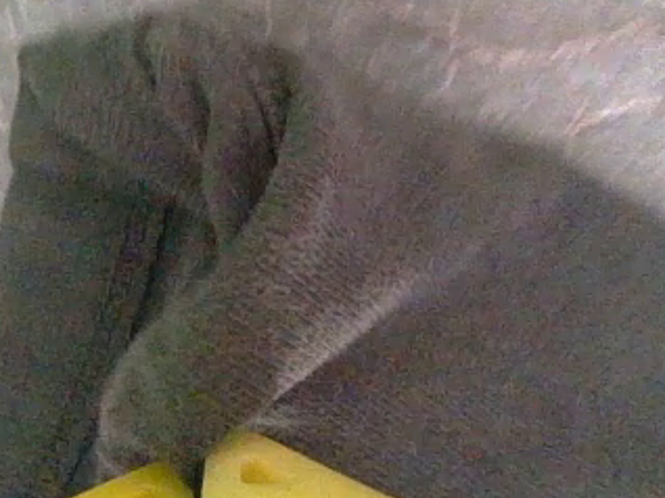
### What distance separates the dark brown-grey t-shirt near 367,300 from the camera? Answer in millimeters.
113 mm

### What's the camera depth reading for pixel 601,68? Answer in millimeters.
121 mm

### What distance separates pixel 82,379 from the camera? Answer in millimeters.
127 mm

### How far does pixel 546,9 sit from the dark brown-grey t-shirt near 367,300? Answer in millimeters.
48 mm

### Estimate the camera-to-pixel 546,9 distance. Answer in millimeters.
118 mm

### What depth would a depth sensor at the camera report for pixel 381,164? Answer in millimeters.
117 mm

